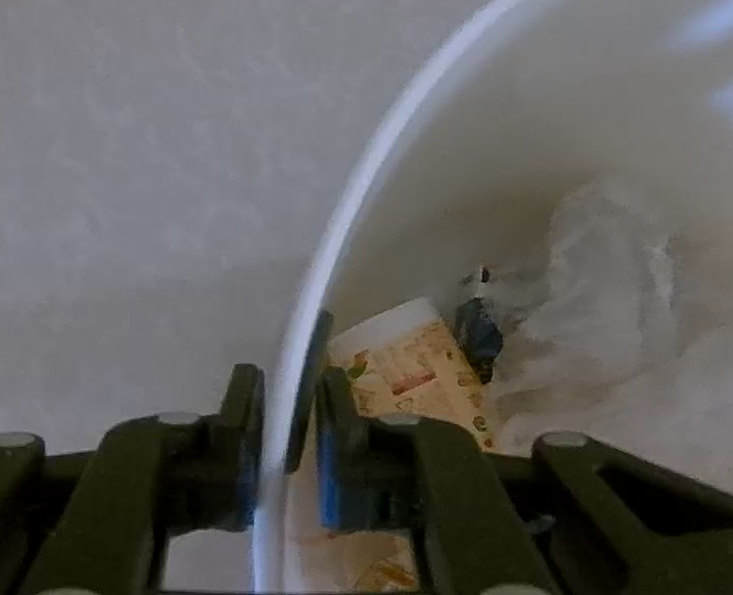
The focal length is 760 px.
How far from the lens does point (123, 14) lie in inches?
15.78

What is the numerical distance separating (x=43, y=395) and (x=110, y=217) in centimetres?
10.2

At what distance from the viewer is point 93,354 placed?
38.4cm

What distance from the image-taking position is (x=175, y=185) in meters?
0.398

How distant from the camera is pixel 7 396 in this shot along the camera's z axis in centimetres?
37.5

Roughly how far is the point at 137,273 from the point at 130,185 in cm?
4.8

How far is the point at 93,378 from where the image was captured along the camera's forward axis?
38.3 centimetres

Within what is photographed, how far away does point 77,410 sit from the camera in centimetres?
37.9

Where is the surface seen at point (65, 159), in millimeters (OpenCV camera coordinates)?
(-163, -73, 391)

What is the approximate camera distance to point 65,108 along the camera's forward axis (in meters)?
0.393

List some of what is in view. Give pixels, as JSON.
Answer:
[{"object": "printed paper cup", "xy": [403, 365]}, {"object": "white bin", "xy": [509, 4]}]

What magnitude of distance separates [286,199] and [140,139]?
87 mm

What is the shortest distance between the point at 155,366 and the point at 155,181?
0.099 meters

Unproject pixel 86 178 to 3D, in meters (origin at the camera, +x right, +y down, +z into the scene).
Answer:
(-0.151, -0.063, 0.391)

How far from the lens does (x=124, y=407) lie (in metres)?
0.383
